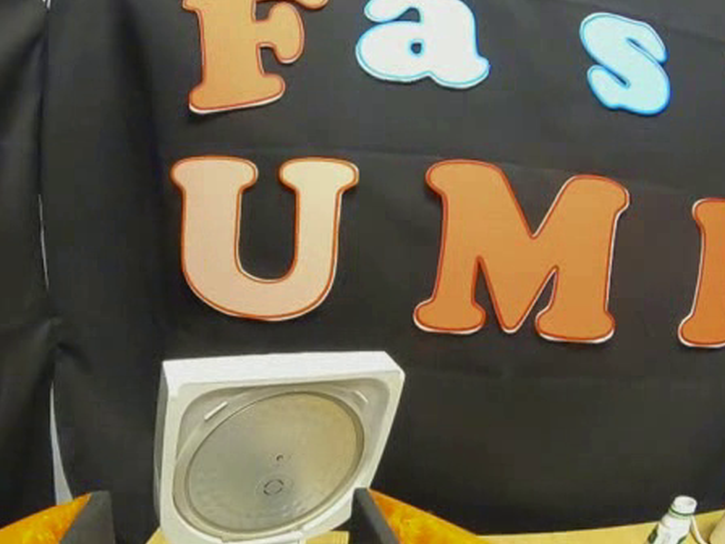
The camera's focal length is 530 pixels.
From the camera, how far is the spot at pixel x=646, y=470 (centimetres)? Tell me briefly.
Maybe 84.0cm.
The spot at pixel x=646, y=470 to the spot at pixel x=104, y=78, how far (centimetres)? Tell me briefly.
Straight line: 137.8cm.
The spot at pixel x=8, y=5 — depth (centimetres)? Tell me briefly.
Around 71.9cm.
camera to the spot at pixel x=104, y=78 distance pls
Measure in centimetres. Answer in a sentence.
Its depth is about 86.8cm.
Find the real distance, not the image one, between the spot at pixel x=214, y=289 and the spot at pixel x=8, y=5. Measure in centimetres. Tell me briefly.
Somewhere around 78.5cm.
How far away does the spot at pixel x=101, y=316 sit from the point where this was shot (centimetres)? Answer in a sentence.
Its depth is about 88.4cm.
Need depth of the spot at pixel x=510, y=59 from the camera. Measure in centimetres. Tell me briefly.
Estimated at 86.1cm.
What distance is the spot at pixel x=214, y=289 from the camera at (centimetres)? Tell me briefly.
88.8cm or so.
